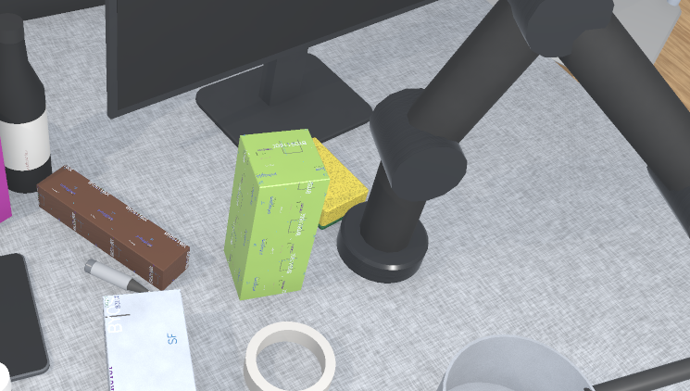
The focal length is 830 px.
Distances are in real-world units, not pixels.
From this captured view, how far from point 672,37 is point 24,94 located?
168.1 centimetres

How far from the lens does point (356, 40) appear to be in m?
1.344

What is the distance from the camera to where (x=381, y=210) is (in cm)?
96.2

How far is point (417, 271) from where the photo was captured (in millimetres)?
1039

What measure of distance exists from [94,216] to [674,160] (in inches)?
25.05

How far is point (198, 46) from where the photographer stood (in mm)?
982

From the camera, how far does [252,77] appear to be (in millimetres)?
1215

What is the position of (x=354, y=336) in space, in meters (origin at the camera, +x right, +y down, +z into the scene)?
(0.011, 0.163, 0.955)

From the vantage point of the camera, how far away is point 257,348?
89.5 cm

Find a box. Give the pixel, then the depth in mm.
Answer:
(113, 227), 943 mm

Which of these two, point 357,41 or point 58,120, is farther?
point 357,41

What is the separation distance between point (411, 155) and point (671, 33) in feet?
4.828

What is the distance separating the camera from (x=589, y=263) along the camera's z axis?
1108mm

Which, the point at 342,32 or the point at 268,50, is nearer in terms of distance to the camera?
the point at 268,50

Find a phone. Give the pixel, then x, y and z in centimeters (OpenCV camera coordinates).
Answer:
(0, 315), at (-36.6, 12.7, 87.5)

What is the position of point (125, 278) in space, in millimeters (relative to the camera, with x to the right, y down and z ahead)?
(-247, 93, 927)

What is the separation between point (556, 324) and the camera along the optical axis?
1.026 meters

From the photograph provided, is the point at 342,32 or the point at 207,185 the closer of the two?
the point at 207,185

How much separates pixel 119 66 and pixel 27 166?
0.172 meters
